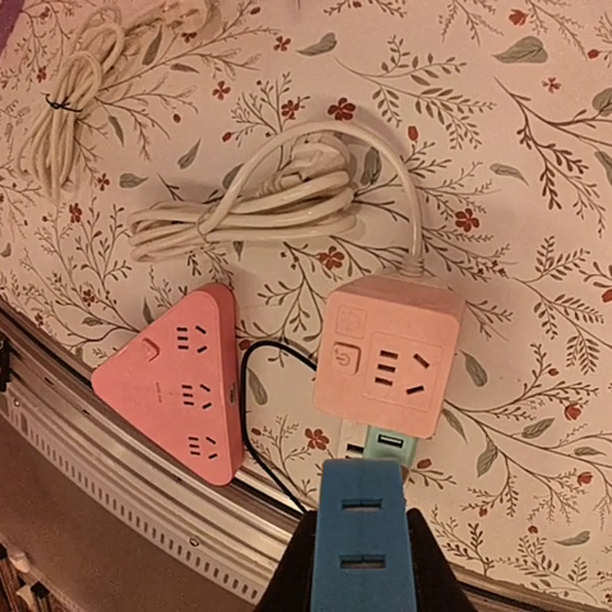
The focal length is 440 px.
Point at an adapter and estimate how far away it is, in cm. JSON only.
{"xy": [389, 325], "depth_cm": 18.4}
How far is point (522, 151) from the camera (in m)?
0.237
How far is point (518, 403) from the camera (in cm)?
26.7
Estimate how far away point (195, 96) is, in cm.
28.1
